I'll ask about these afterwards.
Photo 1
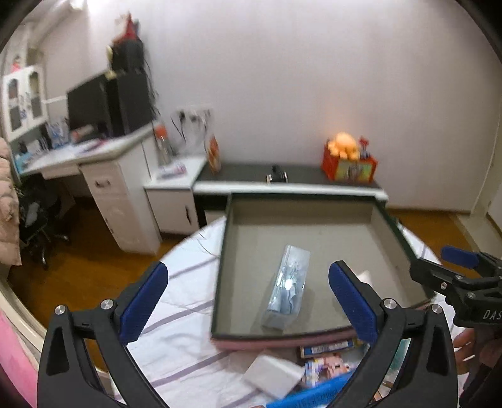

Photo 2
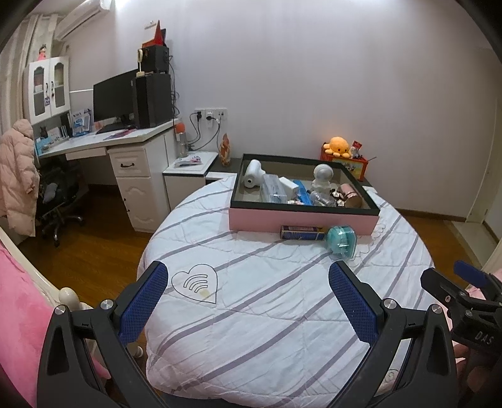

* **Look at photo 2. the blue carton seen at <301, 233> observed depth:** 12.7in
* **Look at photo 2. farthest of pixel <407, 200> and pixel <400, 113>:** pixel <407, 200>
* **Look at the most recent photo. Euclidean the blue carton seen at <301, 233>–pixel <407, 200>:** 78.3in
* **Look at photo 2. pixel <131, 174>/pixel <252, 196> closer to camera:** pixel <252, 196>
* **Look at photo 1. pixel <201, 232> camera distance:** 13.1in
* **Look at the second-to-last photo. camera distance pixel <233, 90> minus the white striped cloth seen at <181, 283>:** 31.5in
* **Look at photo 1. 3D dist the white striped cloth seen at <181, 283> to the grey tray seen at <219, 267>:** 3.2in
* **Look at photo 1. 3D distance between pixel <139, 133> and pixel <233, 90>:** 23.9in
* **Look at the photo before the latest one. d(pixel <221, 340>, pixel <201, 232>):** 8.2in
